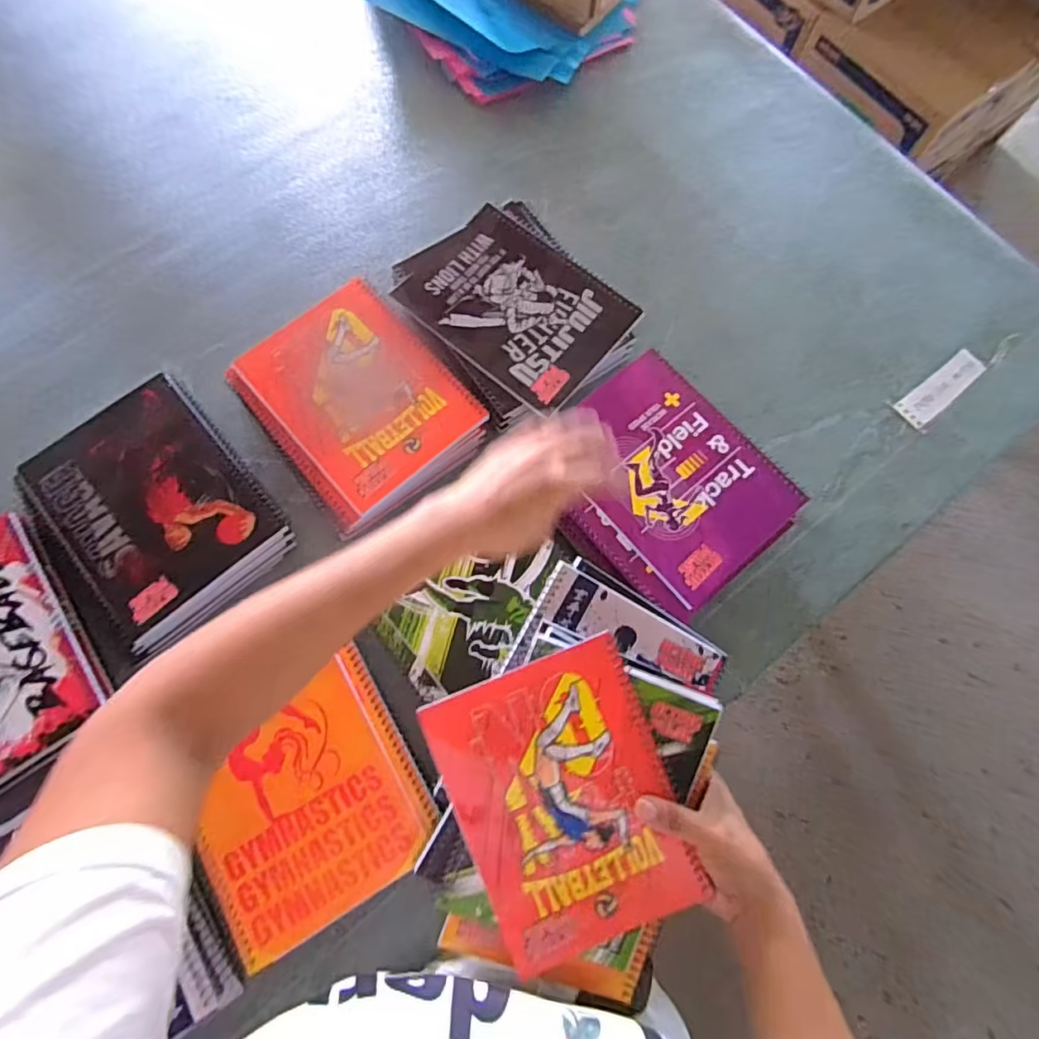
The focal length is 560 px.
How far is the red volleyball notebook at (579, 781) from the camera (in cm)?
39.3
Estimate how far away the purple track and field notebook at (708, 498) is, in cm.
48.0
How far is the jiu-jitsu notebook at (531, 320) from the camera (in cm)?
53.4
